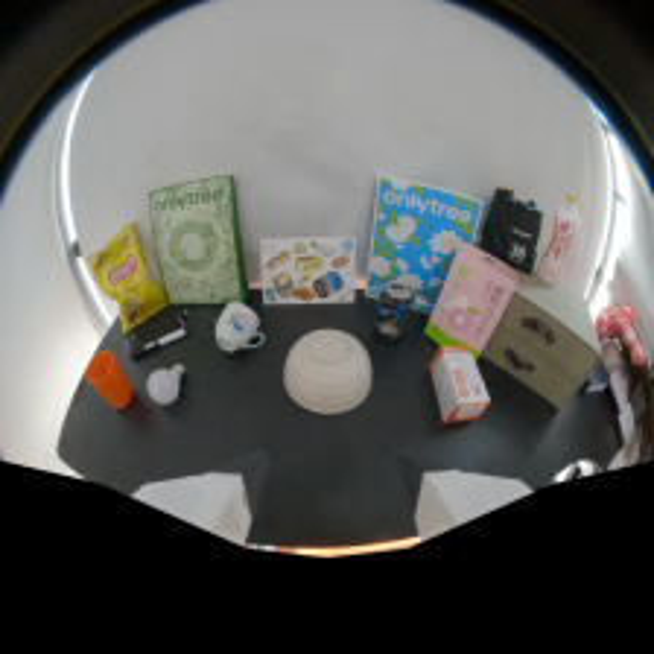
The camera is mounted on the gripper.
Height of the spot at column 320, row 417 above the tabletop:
0 centimetres
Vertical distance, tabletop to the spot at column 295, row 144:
34 centimetres
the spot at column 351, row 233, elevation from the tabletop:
15 centimetres
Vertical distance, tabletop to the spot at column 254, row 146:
34 centimetres
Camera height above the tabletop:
34 centimetres
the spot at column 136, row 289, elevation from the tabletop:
9 centimetres
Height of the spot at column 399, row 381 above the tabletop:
0 centimetres
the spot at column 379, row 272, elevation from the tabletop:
7 centimetres
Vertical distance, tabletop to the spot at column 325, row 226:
16 centimetres
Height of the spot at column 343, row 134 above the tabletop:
36 centimetres
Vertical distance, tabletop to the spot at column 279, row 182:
26 centimetres
